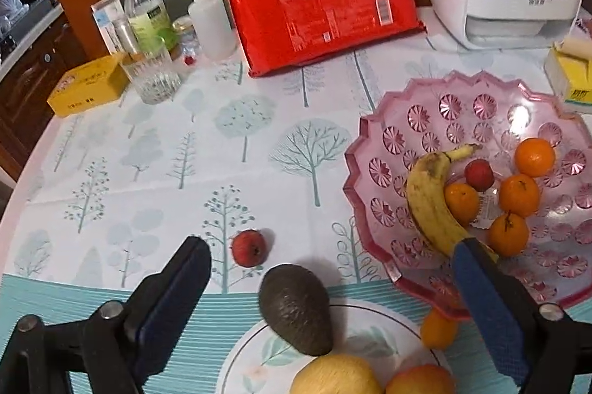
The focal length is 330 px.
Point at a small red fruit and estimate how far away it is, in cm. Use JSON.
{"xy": [249, 245], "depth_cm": 29.1}
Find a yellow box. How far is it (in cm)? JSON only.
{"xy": [92, 83], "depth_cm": 49.4}
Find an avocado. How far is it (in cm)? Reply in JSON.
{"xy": [291, 299], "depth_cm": 23.5}
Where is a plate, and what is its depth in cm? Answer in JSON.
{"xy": [485, 110], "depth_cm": 35.3}
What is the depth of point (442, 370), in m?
0.190
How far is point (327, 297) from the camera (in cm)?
24.9
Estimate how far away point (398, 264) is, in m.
0.232
